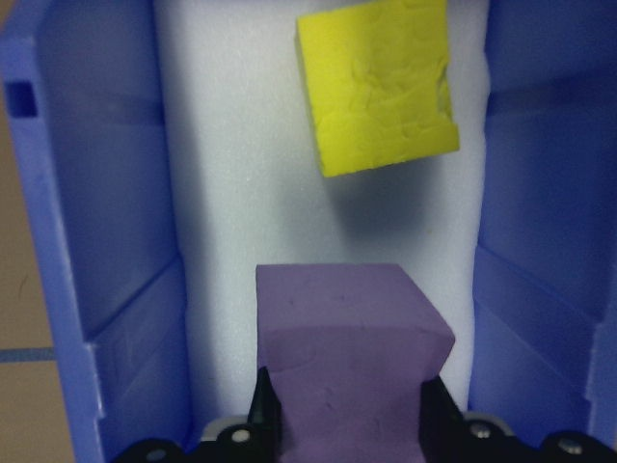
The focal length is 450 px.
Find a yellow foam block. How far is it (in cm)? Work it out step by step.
Position in the image: (376, 55)
Opposite edges: (309, 96), (444, 72)
Span in the image = √((444 − 309)² + (96 − 72)²) = 137 px
Physical span ≈ 5.5 cm
Depth = focal length × physical span ÷ span in the image = 450 × 5.5 ÷ 137 = 18.1 cm
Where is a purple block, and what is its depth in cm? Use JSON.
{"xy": [352, 337], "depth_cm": 13.5}
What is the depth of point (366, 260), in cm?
26.0
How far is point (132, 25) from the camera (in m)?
0.202
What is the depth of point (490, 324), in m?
0.247
